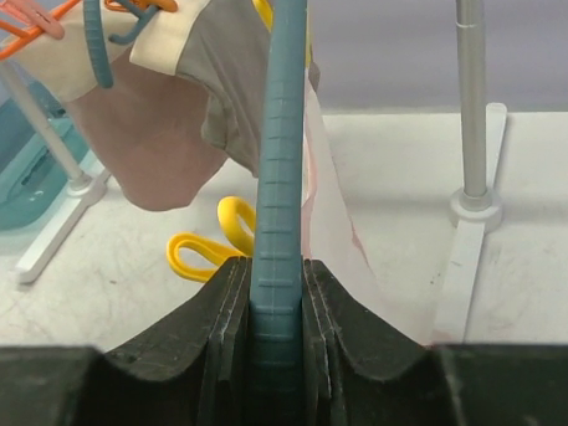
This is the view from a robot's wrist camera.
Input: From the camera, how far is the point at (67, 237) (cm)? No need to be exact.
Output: 75 cm
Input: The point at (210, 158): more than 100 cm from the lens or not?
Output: No
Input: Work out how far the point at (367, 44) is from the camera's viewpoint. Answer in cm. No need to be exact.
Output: 71 cm
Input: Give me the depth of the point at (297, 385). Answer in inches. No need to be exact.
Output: 4 in
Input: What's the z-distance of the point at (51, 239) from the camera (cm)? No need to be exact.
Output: 72 cm
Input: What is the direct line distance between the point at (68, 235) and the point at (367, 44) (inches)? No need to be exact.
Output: 21 in
